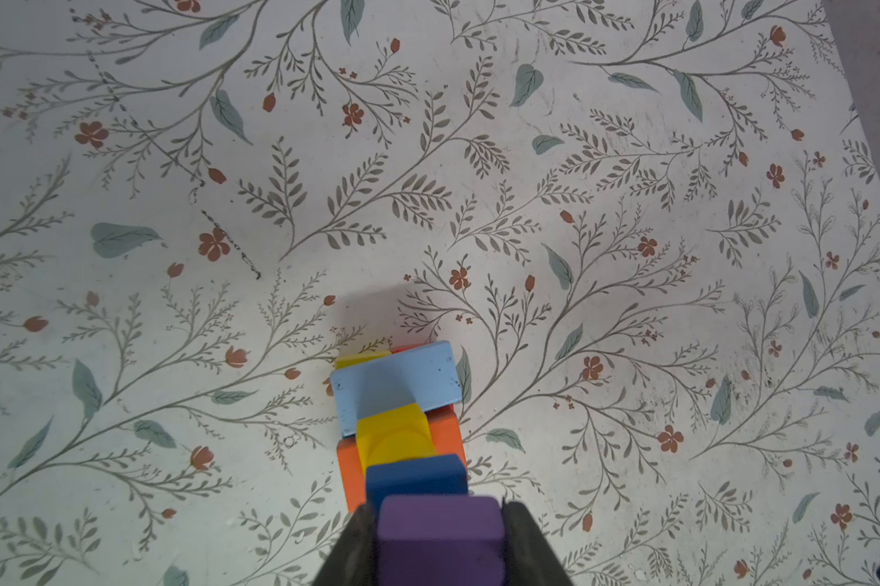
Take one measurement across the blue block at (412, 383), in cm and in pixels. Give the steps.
Physical size ≈ 5.9 cm
Edge pixels: (336, 405), (456, 371)
Size in pixels = sqrt((456 - 336)^2 + (405 - 371)^2) = 125 px
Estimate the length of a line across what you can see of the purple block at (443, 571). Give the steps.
Physical size ≈ 2.7 cm
Edge pixels: (378, 571), (504, 571)
Size in pixels = 504 - 378 = 126 px
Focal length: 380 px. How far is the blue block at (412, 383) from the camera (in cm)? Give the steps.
Depth = focal length * physical size / size in pixels = 380 * 5.9 / 125 = 17.9 cm
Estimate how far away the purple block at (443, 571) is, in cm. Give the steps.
Depth = focal length * physical size / size in pixels = 380 * 2.7 / 126 = 8.1 cm
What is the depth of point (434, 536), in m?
0.080
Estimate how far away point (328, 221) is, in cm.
22.4
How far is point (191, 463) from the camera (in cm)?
20.5
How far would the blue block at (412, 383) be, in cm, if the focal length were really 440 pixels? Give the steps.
Depth = focal length * physical size / size in pixels = 440 * 5.9 / 125 = 20.8 cm
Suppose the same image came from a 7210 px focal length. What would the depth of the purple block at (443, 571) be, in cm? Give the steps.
Depth = focal length * physical size / size in pixels = 7210 * 2.7 / 126 = 154.5 cm
